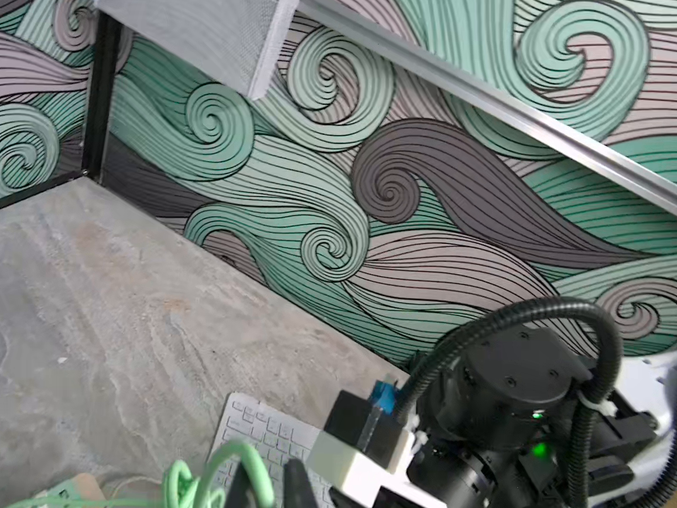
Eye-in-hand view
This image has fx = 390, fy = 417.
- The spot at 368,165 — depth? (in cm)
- The z-distance from the camera to the spot at 368,165 is 66.7 centimetres.
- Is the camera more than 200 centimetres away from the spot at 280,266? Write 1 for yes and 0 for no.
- 0
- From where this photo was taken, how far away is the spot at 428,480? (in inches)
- The z-distance from the camera to the spot at 428,480 is 10.9 inches.
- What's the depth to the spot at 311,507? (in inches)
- Along the camera's viewing axis, the spot at 311,507 is 3.1 inches out.
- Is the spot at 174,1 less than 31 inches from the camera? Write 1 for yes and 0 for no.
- 1
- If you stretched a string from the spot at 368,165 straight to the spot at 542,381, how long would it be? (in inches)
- The spot at 368,165 and the spot at 542,381 are 18.2 inches apart.
